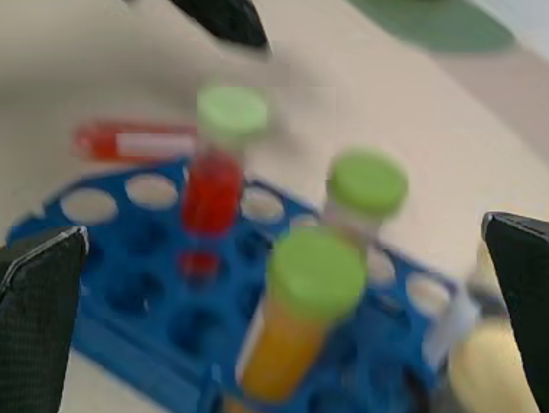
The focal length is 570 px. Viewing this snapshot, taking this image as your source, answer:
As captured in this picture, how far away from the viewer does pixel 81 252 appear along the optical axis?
0.10 metres

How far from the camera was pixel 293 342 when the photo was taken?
0.22 m

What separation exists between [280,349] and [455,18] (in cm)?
65.3

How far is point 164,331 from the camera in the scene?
25.4cm

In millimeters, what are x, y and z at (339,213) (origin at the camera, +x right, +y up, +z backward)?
(28, -3, -253)

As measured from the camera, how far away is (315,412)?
250 mm

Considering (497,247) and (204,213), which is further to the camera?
(204,213)

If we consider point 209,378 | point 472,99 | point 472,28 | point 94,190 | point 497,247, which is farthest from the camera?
point 472,28

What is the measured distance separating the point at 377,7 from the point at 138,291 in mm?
569

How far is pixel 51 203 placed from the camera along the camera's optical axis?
0.29 meters

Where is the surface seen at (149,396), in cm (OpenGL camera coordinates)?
(-6.0, -9.2, -27.2)

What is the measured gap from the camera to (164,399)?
0.27 m

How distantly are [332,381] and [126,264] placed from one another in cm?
11.0

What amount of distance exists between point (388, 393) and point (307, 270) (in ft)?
0.30

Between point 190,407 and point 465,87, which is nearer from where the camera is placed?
point 190,407

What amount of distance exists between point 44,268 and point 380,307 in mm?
239

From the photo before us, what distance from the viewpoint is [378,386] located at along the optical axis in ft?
0.85

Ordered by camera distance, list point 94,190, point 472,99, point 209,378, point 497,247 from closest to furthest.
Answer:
point 497,247 → point 209,378 → point 94,190 → point 472,99

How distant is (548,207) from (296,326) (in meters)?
0.35

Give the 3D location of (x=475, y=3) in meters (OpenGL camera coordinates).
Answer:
(0.272, 0.275, -0.786)

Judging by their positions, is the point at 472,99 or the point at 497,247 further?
the point at 472,99

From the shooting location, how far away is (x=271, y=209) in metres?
0.34

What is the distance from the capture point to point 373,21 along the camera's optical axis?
2.244 ft
